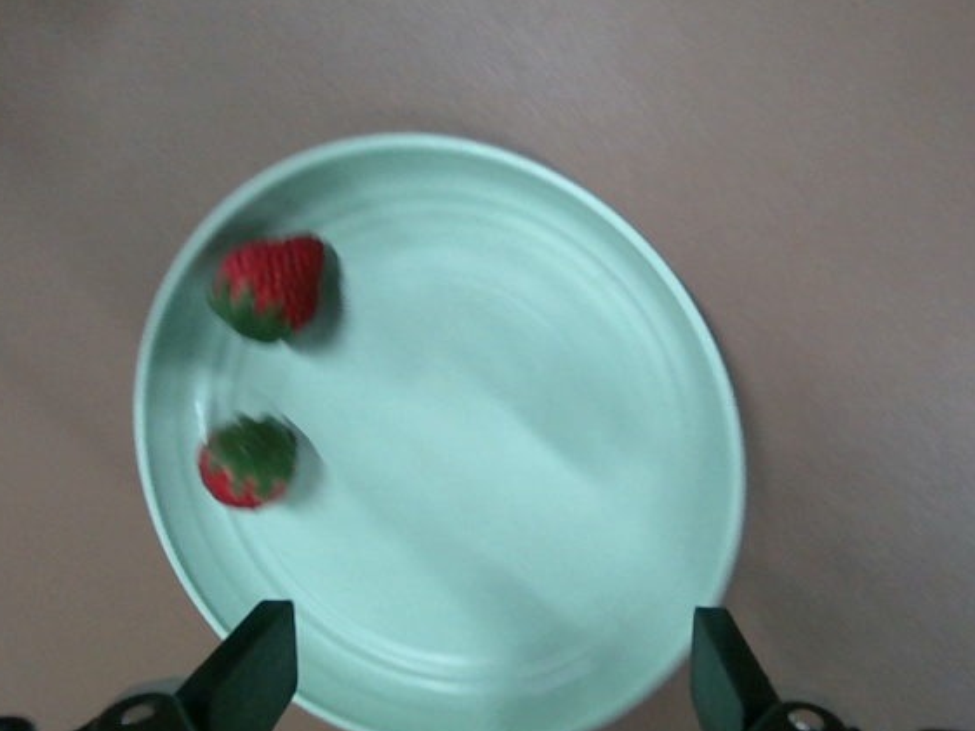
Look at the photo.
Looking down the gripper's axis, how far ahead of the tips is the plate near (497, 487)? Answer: About 6.7 cm.
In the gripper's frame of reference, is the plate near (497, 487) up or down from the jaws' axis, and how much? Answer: Up: 2.3 cm.
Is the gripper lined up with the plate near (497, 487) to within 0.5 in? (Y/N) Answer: N.
